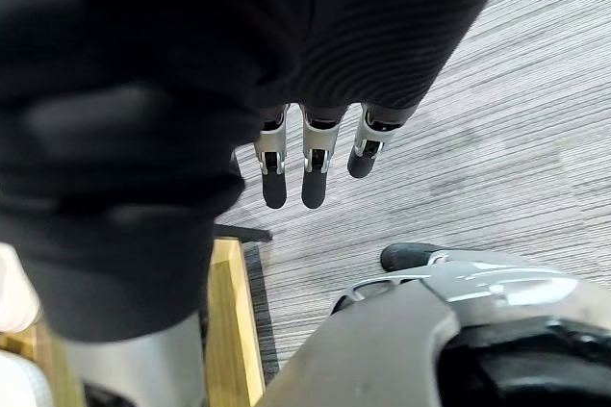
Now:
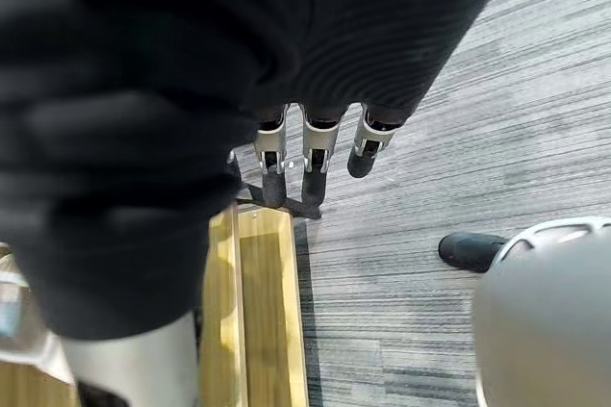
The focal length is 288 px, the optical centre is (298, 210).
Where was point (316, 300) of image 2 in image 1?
[274, 322]
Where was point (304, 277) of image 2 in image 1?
[261, 301]
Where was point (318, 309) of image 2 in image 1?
[277, 331]
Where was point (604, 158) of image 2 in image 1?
[513, 165]
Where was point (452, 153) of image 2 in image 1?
[384, 170]
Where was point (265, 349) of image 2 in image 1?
[224, 380]
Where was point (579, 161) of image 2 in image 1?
[492, 169]
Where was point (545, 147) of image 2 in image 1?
[461, 159]
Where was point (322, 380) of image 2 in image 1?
hidden
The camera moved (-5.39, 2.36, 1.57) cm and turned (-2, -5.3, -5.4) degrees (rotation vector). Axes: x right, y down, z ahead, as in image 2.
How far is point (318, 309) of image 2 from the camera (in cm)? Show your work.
Same point in image 1: (277, 331)
Lens distortion: small
With the camera's turn undone = (277, 331) rotated by (2, 5.3, 5.4) degrees = (293, 318)
Parallax in x = 293 - 318 = -25 px
Pixels from centre = 293 - 298 = -5 px
Depth = (focal length * move right - pixels from centre * move ahead) / parallax = (288 * (-5.39) - (-5) * 1.57) / (-25) = (-1552.32 - (-7.85)) / (-25) = -1544.47 / (-25) = 61.8 cm
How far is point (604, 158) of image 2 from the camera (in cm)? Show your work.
Same point in image 1: (513, 165)
Lens distortion: too large to triangulate
Estimated depth: about 41.2 cm
